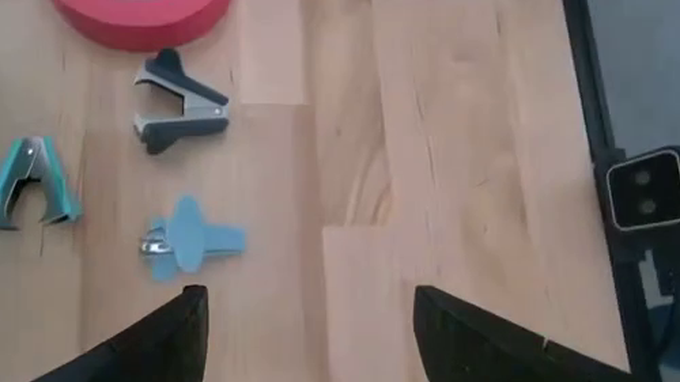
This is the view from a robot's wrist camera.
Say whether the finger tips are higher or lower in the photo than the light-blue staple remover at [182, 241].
In the photo, the finger tips appear lower than the light-blue staple remover at [182, 241].
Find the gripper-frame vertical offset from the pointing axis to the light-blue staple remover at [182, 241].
Shift 0.020 m down.
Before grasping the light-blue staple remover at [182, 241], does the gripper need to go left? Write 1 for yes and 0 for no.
1
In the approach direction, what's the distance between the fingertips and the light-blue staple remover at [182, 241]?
0.099 m from the fingertips.
